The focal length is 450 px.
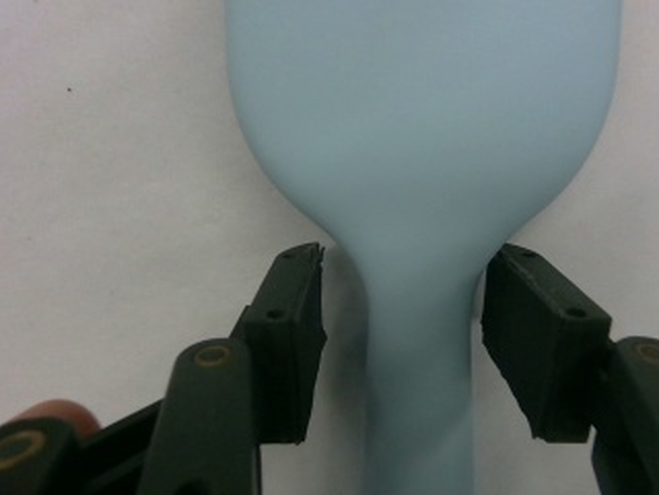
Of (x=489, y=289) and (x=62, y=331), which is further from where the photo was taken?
(x=62, y=331)

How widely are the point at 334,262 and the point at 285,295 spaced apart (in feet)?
0.124

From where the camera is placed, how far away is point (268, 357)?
0.225 feet

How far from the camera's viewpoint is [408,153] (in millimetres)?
71

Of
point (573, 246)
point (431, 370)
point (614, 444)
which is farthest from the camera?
point (573, 246)

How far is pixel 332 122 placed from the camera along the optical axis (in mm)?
72

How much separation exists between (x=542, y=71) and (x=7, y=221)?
0.127 m

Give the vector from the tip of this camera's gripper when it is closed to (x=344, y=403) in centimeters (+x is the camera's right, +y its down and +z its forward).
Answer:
(-1.6, 3.3, 0.2)

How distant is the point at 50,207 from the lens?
0.118 metres

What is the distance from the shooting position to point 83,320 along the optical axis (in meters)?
0.117

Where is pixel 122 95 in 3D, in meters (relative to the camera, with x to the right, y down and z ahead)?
(-0.052, -0.038, 0.117)

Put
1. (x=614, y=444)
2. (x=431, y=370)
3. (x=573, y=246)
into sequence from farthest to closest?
1. (x=573, y=246)
2. (x=431, y=370)
3. (x=614, y=444)

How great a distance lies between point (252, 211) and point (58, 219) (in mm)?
49

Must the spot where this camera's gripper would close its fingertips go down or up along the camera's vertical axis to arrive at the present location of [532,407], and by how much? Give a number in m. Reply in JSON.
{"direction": "down", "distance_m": 0.019}

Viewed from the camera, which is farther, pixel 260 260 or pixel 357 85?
pixel 260 260

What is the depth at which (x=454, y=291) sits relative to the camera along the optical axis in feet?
0.251

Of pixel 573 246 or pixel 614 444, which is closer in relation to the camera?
pixel 614 444

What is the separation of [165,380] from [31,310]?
0.125ft

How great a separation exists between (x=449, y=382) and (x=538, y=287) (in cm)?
2.3

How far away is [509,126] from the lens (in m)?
0.069

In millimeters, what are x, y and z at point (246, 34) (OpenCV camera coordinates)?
(-13, -34, 73)

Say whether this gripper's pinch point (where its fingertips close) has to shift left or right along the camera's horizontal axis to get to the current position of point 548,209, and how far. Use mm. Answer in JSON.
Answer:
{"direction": "right", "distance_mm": 36}

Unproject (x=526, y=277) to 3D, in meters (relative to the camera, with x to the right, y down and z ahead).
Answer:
(0.034, 0.005, 0.075)

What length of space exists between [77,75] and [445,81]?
97mm

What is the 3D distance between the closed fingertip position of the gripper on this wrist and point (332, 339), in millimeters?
26

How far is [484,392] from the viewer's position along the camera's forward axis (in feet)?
0.365

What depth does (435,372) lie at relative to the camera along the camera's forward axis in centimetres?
7.9
